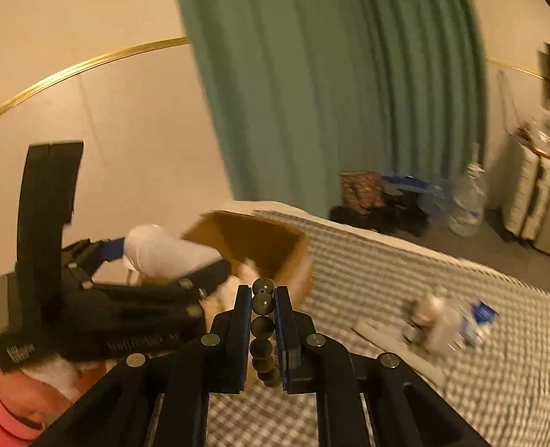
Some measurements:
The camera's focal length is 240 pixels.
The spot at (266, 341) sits 107mm from the camera.
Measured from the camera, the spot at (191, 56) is 500mm away.
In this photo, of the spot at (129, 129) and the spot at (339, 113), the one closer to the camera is the spot at (129, 129).
